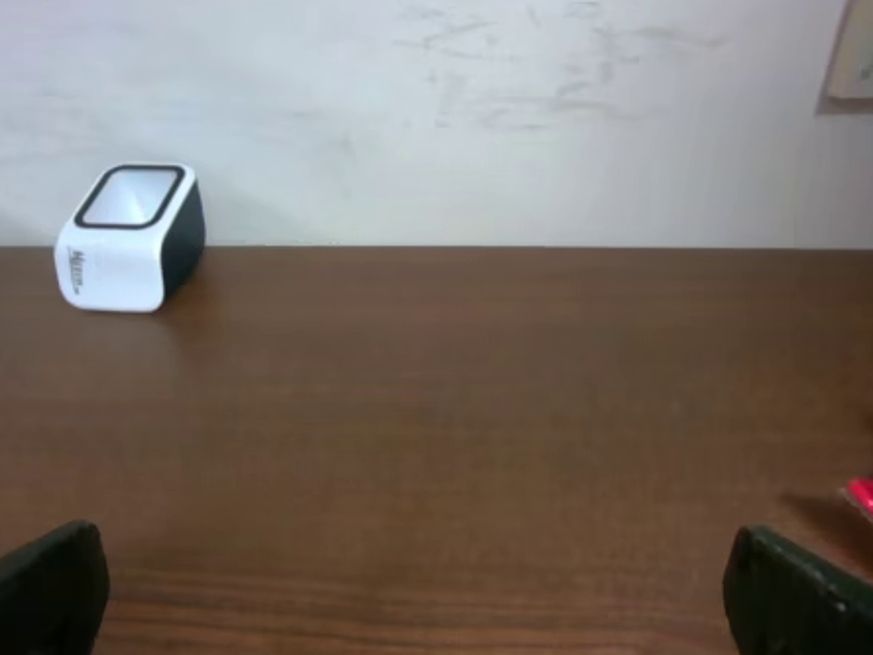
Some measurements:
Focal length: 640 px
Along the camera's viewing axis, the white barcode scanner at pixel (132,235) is 498 mm out.
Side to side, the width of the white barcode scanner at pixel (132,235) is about 118 mm.
